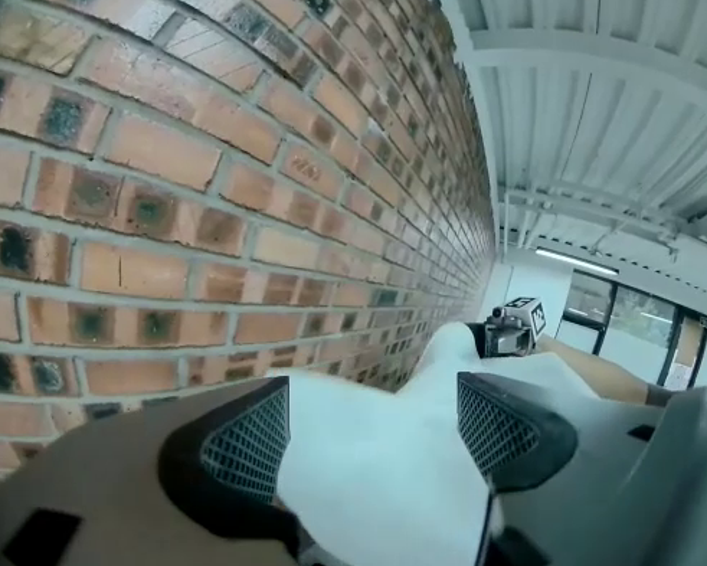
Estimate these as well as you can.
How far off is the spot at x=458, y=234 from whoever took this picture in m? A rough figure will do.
approximately 0.99 m

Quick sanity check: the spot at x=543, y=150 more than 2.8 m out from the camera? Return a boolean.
false

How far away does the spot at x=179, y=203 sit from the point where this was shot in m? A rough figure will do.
approximately 0.19 m

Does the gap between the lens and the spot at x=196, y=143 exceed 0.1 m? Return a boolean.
true

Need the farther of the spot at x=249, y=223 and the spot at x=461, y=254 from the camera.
the spot at x=461, y=254

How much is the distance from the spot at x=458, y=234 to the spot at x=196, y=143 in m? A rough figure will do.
approximately 1.06 m

